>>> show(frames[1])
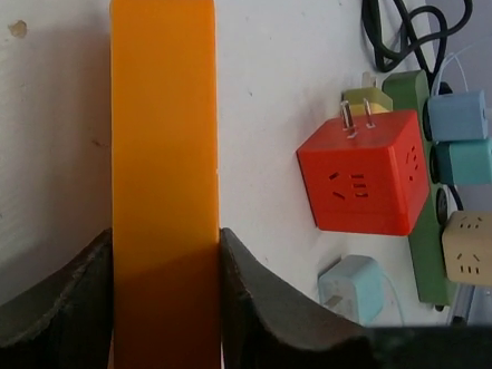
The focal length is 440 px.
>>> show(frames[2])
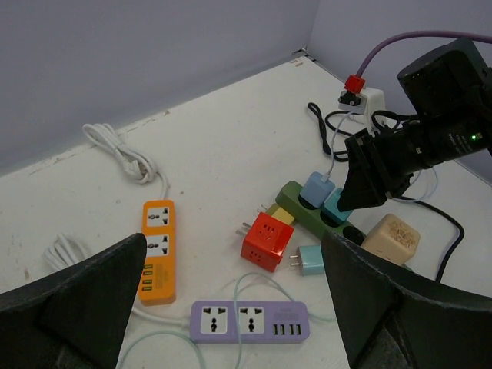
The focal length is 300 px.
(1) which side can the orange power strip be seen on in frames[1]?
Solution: left
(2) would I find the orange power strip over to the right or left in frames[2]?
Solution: left
